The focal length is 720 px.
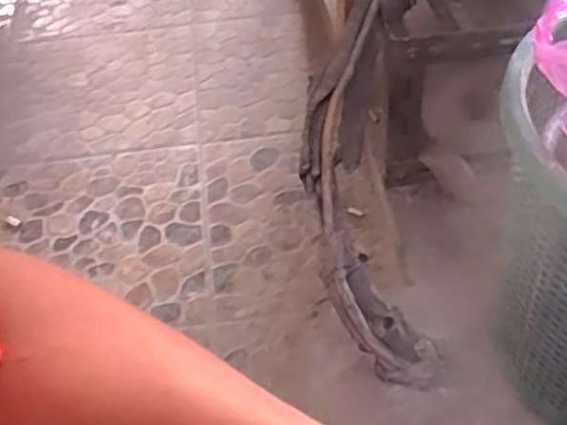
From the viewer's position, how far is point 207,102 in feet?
3.685

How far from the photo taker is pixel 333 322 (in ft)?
2.528

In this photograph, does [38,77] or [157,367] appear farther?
[38,77]

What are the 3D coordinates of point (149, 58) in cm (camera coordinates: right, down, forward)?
(-22.4, -25.7, 121.0)

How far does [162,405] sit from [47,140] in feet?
2.825

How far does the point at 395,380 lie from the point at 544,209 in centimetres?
25.9

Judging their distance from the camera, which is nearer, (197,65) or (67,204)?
(67,204)

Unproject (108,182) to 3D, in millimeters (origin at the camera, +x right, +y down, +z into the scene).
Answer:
(-246, -42, 1011)

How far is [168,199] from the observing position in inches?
38.88

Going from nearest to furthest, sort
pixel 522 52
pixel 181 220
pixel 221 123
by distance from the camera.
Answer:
pixel 522 52, pixel 181 220, pixel 221 123

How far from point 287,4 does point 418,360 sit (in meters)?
0.804

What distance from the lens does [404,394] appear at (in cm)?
70.7

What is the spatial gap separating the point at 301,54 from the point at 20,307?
0.935 metres

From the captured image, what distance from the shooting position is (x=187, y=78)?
1167mm

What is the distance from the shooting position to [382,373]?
2.262ft

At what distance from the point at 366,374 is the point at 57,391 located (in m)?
0.459

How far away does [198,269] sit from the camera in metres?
0.908

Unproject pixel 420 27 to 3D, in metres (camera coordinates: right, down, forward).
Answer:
(0.161, -0.216, 0.846)

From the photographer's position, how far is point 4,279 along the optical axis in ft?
1.064

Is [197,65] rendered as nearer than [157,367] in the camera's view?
No

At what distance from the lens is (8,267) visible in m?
0.331

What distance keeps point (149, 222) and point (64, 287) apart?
631 mm

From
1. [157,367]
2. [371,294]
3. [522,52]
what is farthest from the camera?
[371,294]
